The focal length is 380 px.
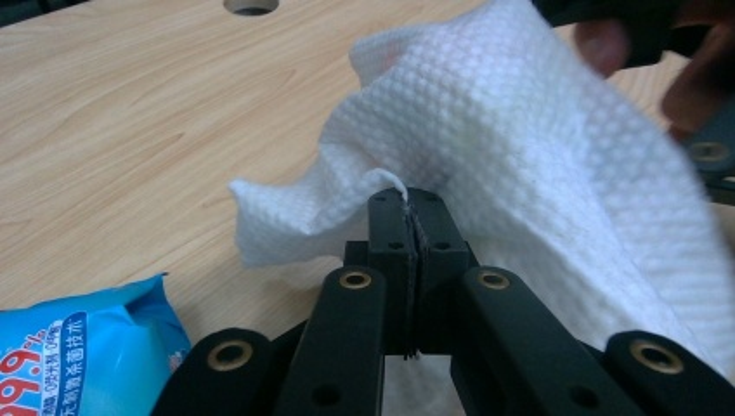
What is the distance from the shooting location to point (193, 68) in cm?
28.3

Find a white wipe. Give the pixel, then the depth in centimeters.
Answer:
(522, 174), 9.2 centimeters

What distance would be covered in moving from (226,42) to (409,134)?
266mm

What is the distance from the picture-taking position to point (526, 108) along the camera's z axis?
109 millimetres

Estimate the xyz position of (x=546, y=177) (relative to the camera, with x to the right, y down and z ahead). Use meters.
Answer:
(0.045, -0.008, 0.094)

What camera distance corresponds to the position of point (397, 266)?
78 millimetres

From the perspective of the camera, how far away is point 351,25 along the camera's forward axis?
33.7 cm

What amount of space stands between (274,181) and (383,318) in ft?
0.58

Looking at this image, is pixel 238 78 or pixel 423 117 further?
pixel 238 78

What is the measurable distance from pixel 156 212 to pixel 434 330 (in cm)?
18.5

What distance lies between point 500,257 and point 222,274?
0.14 m

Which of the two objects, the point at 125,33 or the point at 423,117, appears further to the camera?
the point at 125,33

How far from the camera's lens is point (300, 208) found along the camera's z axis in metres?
0.14

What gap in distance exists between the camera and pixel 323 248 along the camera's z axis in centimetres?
14.1

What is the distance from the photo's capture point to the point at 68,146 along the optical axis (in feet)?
0.75

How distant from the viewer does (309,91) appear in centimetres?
27.9

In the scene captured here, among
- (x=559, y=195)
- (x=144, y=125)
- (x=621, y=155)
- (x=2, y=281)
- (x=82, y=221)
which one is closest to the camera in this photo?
(x=559, y=195)

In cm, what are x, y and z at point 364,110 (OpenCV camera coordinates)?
(-0.1, -3.0, 11.5)
